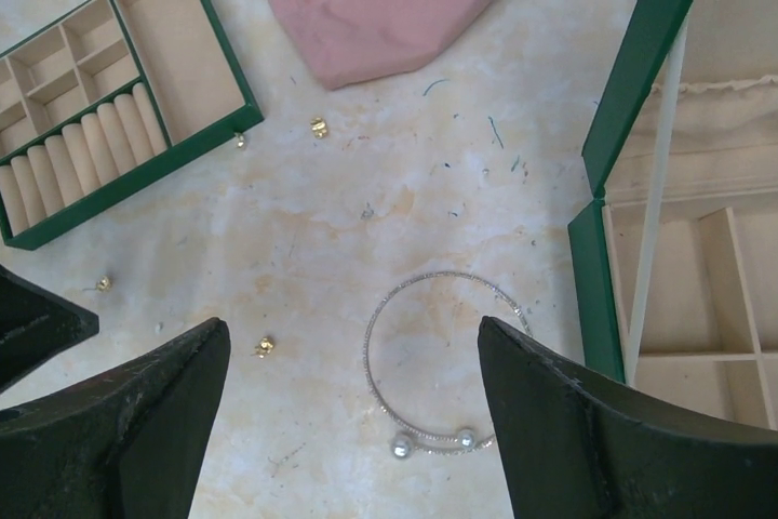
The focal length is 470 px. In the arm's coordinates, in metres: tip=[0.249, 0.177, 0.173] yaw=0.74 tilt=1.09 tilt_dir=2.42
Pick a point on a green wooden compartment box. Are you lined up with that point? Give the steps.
Green wooden compartment box: at (115, 96)
Spot straight below the gripper: (407, 345)
Error right in the picture ≈ -0.214 m
Error up in the picture ≈ 0.182 m
Picture right, in the arm's axes = (cos(yaw), sin(yaw)) = (cos(0.74), sin(0.74)) = (0.738, 0.674)
Picture up, in the arm's axes = (-sin(yaw), cos(yaw)) = (-0.674, 0.738)
Move = error right · picture right + error up · picture up = -0.214 · (0.738, 0.674) + 0.182 · (-0.674, 0.738) = (-0.281, -0.010) m
Target = tip + move = (0.249, 0.177) + (-0.281, -0.010) = (-0.032, 0.167) m
Distance to move = √((-0.281)² + (-0.010)²) = 0.281 m
Lined up (within 0.02 m)? 0.281 ≥ 0.02, so no
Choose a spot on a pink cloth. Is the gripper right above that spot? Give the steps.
Pink cloth: at (363, 40)
Spot straight below the gripper: (407, 345)
Error right in the picture ≈ -0.024 m
Error up in the picture ≈ 0.208 m
Picture right, in the arm's axes = (cos(yaw), sin(yaw)) = (cos(0.74), sin(0.74)) = (0.738, 0.674)
Picture up, in the arm's axes = (-sin(yaw), cos(yaw)) = (-0.674, 0.738)
Move = error right · picture right + error up · picture up = -0.024 · (0.738, 0.674) + 0.208 · (-0.674, 0.738) = (-0.158, 0.137) m
Target = tip + move = (0.249, 0.177) + (-0.158, 0.137) = (0.091, 0.314) m
Distance to move = √((-0.158)² + 0.137²) = 0.209 m
Lined up (within 0.02 m)? 0.209 ≥ 0.02, so no
